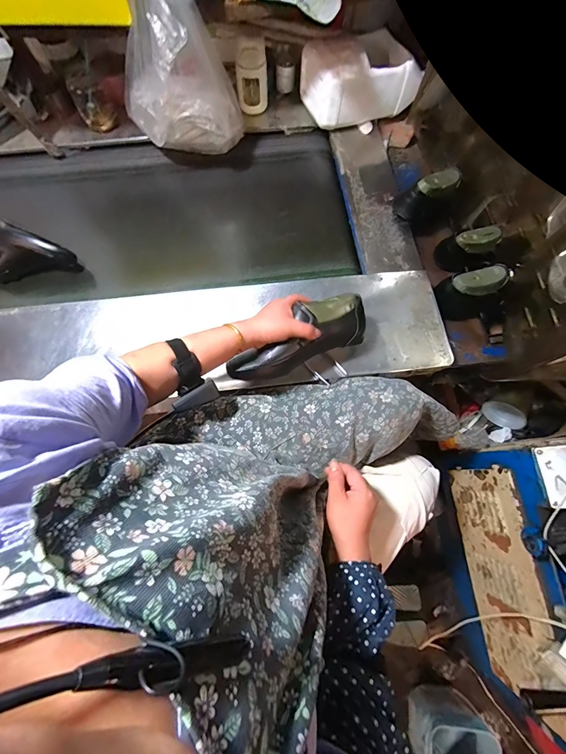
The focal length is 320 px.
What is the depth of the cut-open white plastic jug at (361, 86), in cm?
82.8
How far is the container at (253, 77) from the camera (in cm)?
81.9
